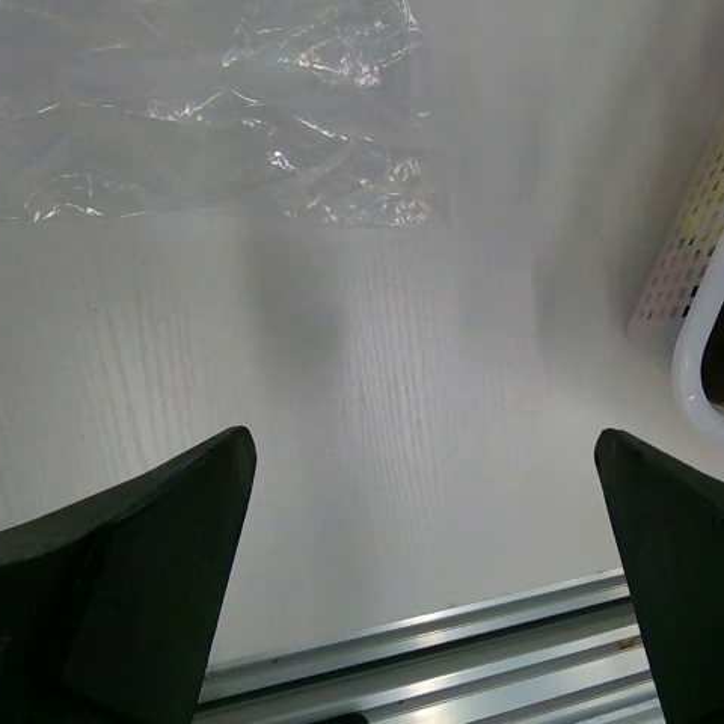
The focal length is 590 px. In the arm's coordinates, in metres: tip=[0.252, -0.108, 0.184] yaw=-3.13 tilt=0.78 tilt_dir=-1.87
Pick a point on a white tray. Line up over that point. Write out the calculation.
White tray: at (706, 227)
Spot straight below the gripper: (337, 361)
Error right in the picture: about 0.172 m
Error up in the picture: about 0.071 m
Picture right, in the arm's axes = (cos(yaw), sin(yaw)) = (cos(-3.13), sin(-3.13)) = (-1.000, -0.012)
Picture up, in the arm's axes = (-sin(yaw), cos(yaw)) = (0.012, -1.000)
Move = error right * picture right + error up * picture up = 0.172 * (-1.000, -0.012) + 0.071 * (0.012, -1.000) = (-0.171, -0.073) m
Target = tip + move = (0.252, -0.108) + (-0.171, -0.073) = (0.081, -0.181) m
Length of the move = sqrt((-0.171)^2 + (-0.073)^2) = 0.186 m
Lined up before moving (within 0.02 m)? 0.186 >= 0.02, so no
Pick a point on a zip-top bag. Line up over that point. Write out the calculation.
Zip-top bag: at (208, 113)
Spot straight below the gripper: (337, 361)
Error right in the picture: about -0.062 m
Error up in the picture: about 0.121 m
Picture right, in the arm's axes = (cos(yaw), sin(yaw)) = (cos(-3.13), sin(-3.13)) = (-1.000, -0.012)
Picture up, in the arm's axes = (-sin(yaw), cos(yaw)) = (0.012, -1.000)
Move = error right * picture right + error up * picture up = -0.062 * (-1.000, -0.012) + 0.121 * (0.012, -1.000) = (0.063, -0.120) m
Target = tip + move = (0.252, -0.108) + (0.063, -0.120) = (0.315, -0.228) m
Length of the move = sqrt(0.063^2 + (-0.120)^2) = 0.136 m
Lined up before moving (within 0.02 m)? 0.136 >= 0.02, so no
